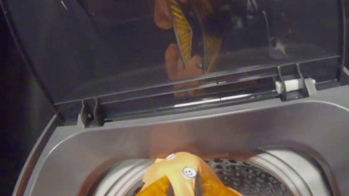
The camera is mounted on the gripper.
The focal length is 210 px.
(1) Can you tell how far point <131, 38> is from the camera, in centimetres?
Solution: 20.0 cm
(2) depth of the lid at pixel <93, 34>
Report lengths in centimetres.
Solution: 19.6 cm
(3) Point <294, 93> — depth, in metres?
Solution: 0.167 m
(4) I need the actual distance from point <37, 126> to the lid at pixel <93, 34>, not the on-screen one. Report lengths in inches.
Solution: 8.8 in
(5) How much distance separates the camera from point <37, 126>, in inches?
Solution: 11.8 in
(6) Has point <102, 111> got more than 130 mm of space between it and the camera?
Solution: yes
